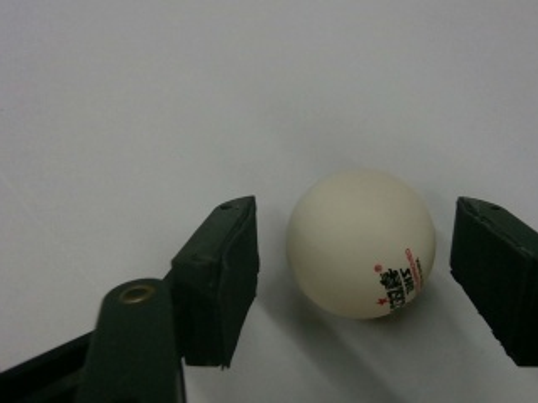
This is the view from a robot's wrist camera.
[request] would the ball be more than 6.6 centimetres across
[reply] no
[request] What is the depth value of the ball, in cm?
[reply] I'd estimate 8.1 centimetres.
